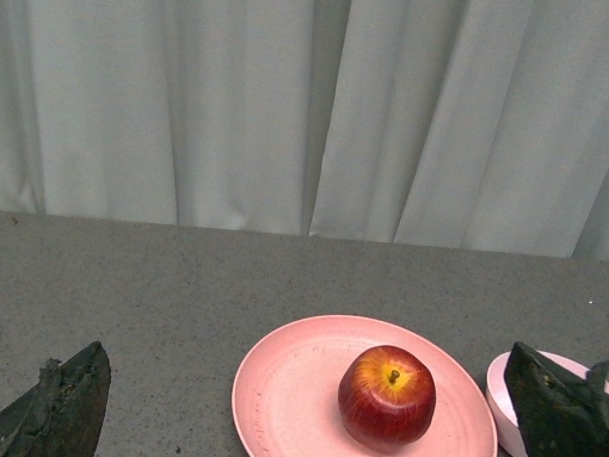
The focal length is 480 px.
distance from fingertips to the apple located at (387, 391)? 11.6 inches
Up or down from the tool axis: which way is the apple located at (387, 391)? down
